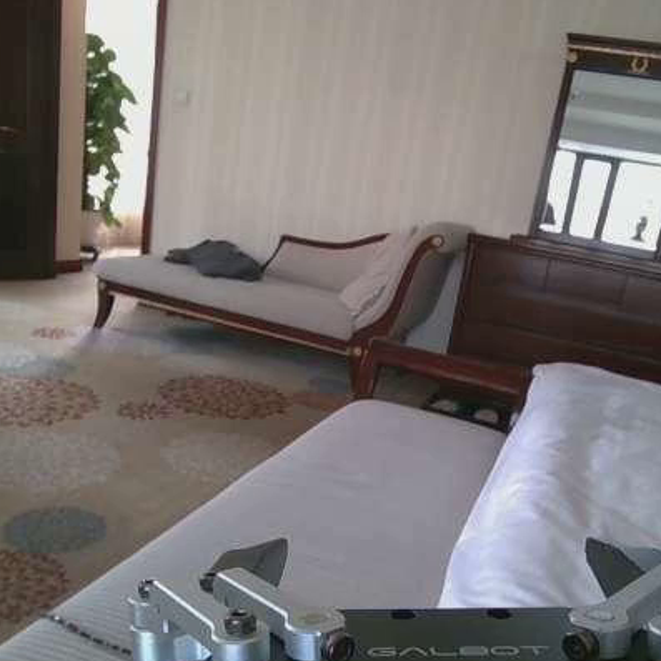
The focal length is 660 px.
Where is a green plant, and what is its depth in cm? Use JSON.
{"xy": [105, 110], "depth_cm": 491.6}
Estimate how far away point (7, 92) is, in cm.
381.5
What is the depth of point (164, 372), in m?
3.026
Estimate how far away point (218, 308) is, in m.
3.276
